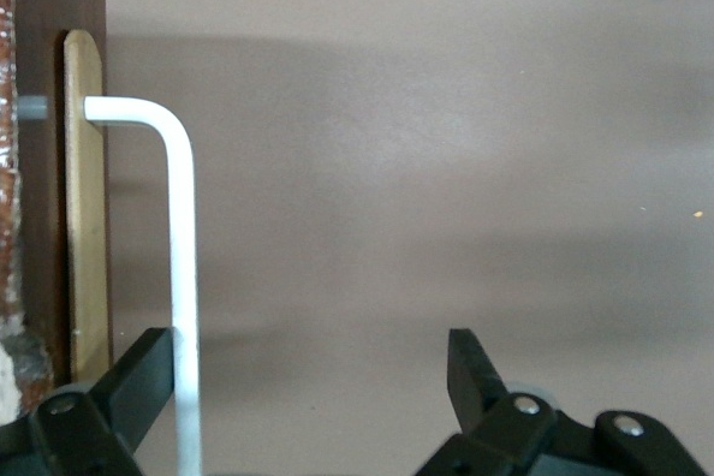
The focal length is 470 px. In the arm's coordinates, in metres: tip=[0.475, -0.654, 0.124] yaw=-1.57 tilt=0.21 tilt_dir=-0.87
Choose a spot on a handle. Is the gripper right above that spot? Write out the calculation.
Handle: pixel (180, 248)
Where the gripper would land: (293, 300)
Error right in the image ~ -0.041 m
Error up in the image ~ 0.045 m
Image right, in the arm's axes = (cos(yaw), sin(yaw)) = (cos(-1.57), sin(-1.57)) = (0.001, -1.000)
Image up, in the arm's axes = (-sin(yaw), cos(yaw)) = (1.000, 0.001)
Move = error right * image right + error up * image up = -0.041 * (0.001, -1.000) + 0.045 * (1.000, 0.001) = (0.045, 0.041) m
Target = tip + move = (0.475, -0.654) + (0.045, 0.041) = (0.520, -0.613) m
Length of the move = sqrt(0.045**2 + 0.041**2) = 0.061 m
Lined up (within 0.02 m)? 0.061 >= 0.02, so no
